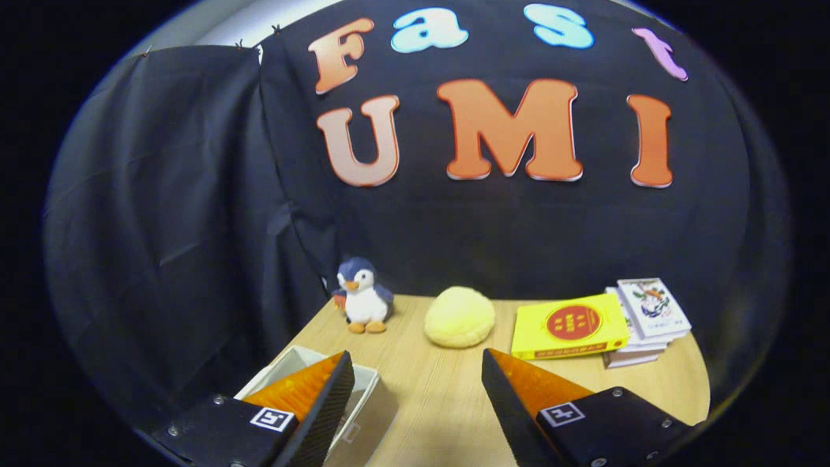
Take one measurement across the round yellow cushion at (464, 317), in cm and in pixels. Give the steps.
Actual size: about 16.5 cm
Endpoints: (424, 317), (495, 317)
Size in pixels = 495 - 424 = 71 px
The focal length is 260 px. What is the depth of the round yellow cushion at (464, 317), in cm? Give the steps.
Depth = focal length * actual size / size in pixels = 260 * 16.5 / 71 = 60.4 cm
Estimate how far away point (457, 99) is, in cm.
58.0
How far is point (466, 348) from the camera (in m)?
0.58
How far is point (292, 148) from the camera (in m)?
0.89
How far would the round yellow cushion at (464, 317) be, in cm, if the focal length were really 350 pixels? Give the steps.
Depth = focal length * actual size / size in pixels = 350 * 16.5 / 71 = 81.3 cm
